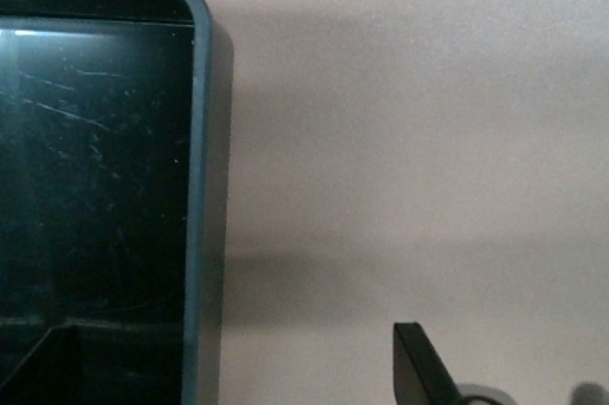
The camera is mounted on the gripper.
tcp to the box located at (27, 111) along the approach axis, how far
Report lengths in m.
0.074
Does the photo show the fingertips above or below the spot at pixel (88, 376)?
above
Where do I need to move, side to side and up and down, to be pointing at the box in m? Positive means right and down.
-0.094, -0.063
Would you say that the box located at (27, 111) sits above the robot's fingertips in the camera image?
yes
